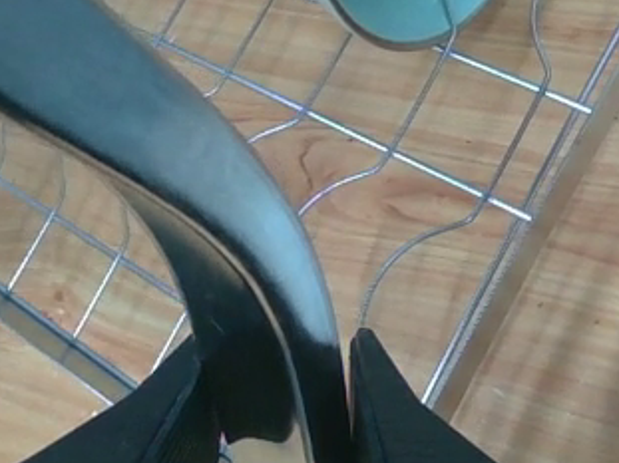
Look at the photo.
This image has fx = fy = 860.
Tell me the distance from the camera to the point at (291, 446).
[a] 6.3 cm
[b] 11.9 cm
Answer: [b]
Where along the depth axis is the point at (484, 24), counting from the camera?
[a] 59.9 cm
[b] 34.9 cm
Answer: [b]
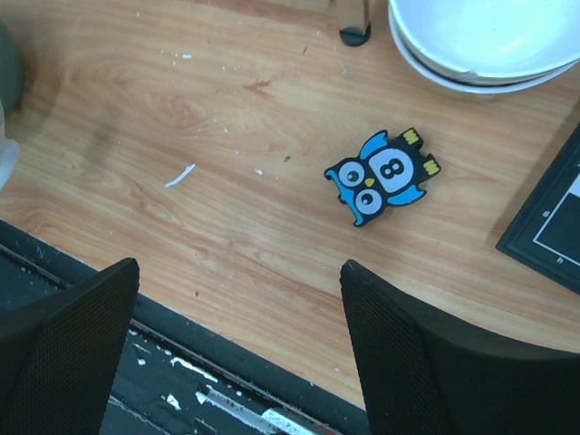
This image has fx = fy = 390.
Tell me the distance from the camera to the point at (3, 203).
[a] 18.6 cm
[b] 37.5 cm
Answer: [b]
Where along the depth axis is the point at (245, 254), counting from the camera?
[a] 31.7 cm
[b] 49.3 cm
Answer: [a]
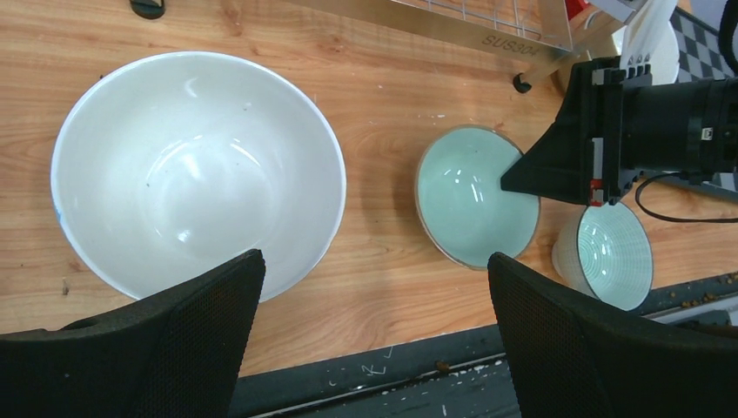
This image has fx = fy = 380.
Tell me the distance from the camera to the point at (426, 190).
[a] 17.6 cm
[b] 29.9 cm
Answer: [b]
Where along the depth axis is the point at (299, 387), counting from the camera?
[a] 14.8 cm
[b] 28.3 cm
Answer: [b]
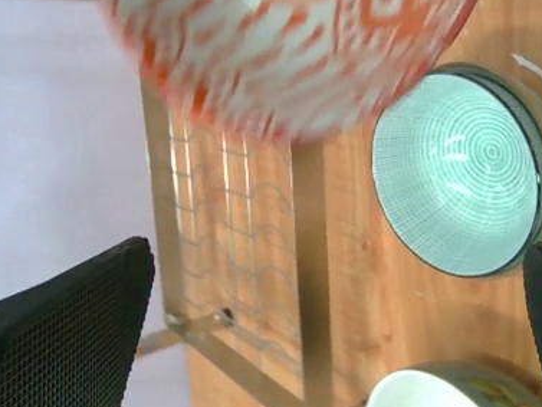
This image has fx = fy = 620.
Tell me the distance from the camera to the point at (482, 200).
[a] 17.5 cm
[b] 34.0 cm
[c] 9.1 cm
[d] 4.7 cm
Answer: [b]
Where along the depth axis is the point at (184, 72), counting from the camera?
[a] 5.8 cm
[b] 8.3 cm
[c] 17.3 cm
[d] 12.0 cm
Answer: [c]
